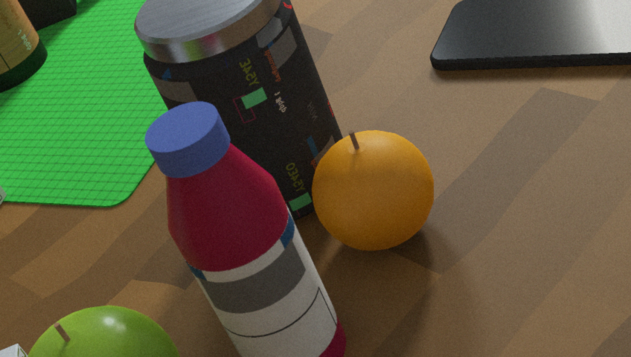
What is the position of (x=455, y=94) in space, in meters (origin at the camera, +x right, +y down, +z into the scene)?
(0.083, -0.050, 0.550)

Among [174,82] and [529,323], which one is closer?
[529,323]

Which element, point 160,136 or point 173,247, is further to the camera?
point 173,247

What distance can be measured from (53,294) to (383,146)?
0.216 meters

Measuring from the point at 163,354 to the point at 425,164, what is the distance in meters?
0.154

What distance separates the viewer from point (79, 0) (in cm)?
82.9

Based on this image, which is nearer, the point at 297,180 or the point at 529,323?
the point at 529,323

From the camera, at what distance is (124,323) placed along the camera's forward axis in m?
0.399

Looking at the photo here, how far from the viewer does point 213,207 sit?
356 mm

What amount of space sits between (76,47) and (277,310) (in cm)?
44.3

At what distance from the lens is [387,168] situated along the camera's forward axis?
43.7 cm

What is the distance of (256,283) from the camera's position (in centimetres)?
37.6

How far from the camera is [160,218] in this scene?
21.67 inches

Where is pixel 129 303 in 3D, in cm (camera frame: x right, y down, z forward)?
(-10.0, 6.7, 50.2)

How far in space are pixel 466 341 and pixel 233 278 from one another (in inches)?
4.40

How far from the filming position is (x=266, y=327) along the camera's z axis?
39.1 cm

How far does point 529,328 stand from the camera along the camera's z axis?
0.405 m
